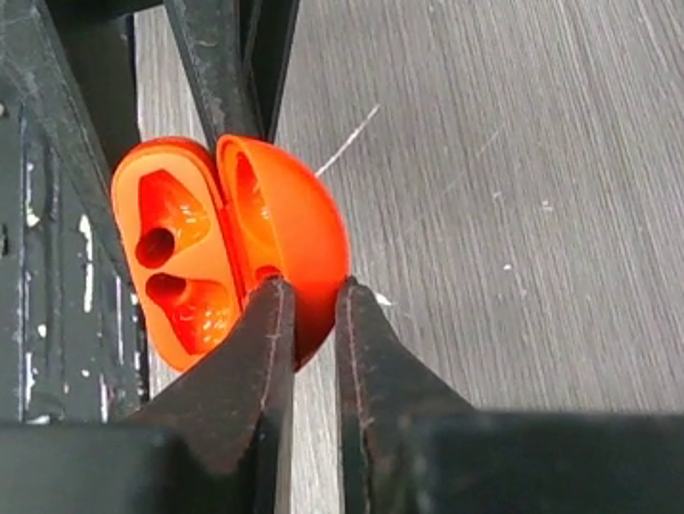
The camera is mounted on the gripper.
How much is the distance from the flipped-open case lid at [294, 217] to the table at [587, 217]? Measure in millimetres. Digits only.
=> 235
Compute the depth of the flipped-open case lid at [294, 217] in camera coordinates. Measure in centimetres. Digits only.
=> 13.5
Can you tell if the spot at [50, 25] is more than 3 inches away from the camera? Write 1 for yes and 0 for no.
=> 1
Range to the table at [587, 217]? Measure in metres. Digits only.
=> 0.338
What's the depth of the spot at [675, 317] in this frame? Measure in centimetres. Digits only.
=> 32.2
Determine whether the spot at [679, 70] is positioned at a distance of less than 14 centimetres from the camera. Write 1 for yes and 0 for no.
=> 0
